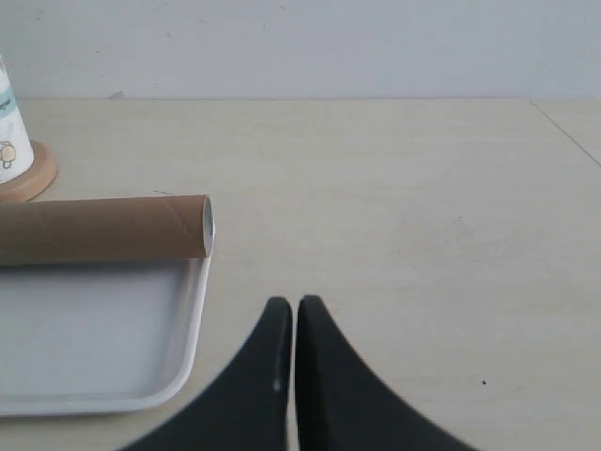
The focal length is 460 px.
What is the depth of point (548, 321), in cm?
34.2
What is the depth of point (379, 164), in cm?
52.3
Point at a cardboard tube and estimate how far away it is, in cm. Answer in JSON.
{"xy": [143, 227], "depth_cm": 34.5}
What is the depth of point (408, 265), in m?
0.39
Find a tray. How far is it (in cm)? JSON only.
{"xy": [99, 337], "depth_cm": 32.7}
